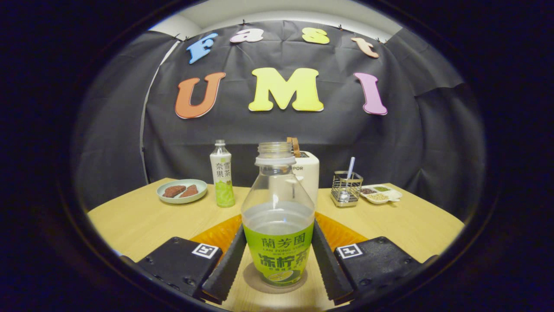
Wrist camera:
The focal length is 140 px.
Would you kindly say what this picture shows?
It shows a clear bottle with a green label standing between two dark gripper fingers at a table, with colourful letters on a dark backdrop behind it.

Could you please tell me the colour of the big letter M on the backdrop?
Yellow

Can you tell how far the point at column 327, row 177 is from the camera? Measure in cm. No need to be exact. Leave out the unit.
60

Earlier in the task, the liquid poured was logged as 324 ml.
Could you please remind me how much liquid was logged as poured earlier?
The amount logged as poured was 324 ml.

I need to know if the uncapped bottle at column 278, row 217 is closer than 4.1 centimeters to the camera. Answer yes or no.
No.

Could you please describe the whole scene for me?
A wide-angle view shows a light wooden table with an open, green-labelled bottle at the front between two black gripper fingers. Further back are a plate of brown items, another bottle, a white object, a small wire holder and a tray. Behind the table, a dark cloth backdrop carries colourful letters.

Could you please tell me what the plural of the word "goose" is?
The plural of "goose" is "geese".

